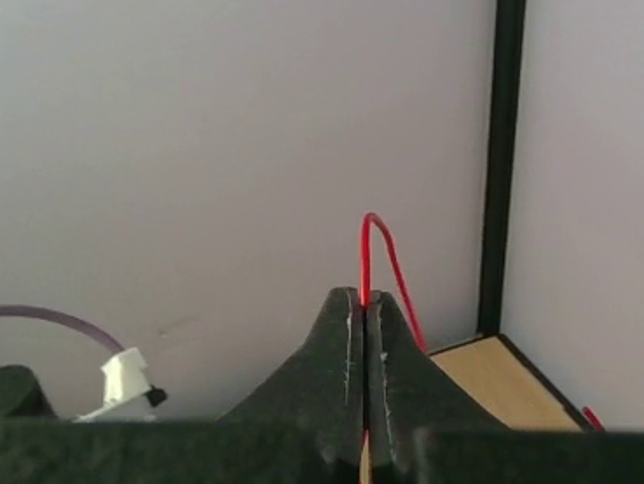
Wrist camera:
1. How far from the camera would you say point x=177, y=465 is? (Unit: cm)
roughly 3.3 centimetres
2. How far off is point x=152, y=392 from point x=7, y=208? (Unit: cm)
roughly 44.9 centimetres
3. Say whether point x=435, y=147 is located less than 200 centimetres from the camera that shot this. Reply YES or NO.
YES
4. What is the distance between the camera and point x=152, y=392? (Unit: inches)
roughly 16.9 inches
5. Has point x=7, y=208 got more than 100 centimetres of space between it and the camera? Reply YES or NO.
NO
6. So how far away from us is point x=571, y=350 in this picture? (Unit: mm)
roughly 931 millimetres
